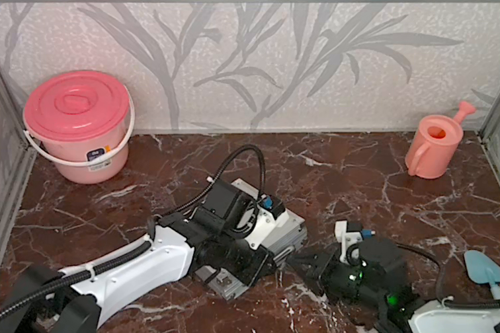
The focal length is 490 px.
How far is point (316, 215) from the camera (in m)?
1.082
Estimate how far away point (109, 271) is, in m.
0.533
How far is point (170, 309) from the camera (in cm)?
93.8
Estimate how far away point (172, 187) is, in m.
1.131
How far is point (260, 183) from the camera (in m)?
0.814
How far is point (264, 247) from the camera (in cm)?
80.3
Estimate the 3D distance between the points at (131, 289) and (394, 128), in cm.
94.0
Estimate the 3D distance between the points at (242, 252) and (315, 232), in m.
0.299
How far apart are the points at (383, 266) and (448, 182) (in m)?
0.547
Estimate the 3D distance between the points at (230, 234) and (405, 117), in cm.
69.6
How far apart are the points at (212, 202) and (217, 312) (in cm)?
31.0
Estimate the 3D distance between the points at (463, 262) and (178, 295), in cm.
58.4
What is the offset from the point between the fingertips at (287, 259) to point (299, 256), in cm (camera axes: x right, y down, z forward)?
2.0, -1.0, -1.9
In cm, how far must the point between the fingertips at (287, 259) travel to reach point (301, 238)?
6.8
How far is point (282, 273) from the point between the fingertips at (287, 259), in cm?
10.7
